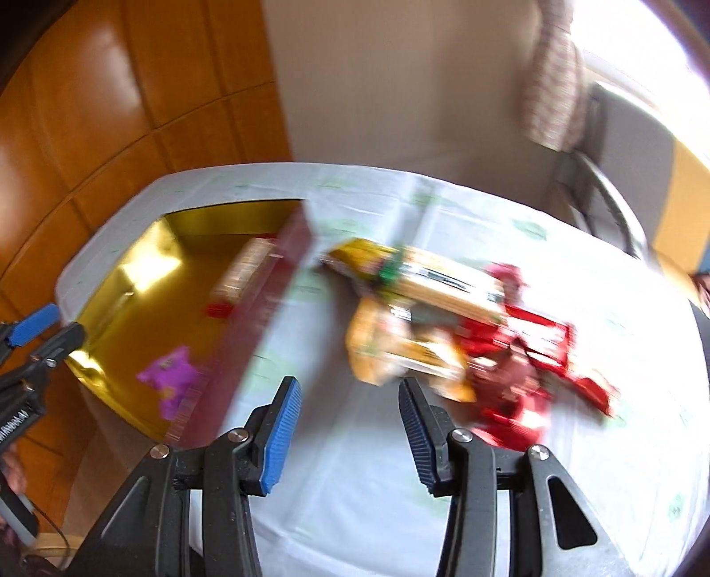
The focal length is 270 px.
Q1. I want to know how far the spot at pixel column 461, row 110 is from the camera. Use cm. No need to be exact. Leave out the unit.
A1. 87

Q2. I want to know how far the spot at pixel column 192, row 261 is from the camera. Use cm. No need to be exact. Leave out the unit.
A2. 33

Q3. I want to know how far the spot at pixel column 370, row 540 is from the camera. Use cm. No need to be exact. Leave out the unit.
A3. 13

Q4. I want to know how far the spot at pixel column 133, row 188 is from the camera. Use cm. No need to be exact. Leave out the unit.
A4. 66

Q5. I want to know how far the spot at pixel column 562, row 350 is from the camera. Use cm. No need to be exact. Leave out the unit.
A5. 18

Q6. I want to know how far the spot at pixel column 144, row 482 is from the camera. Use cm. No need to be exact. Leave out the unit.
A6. 5

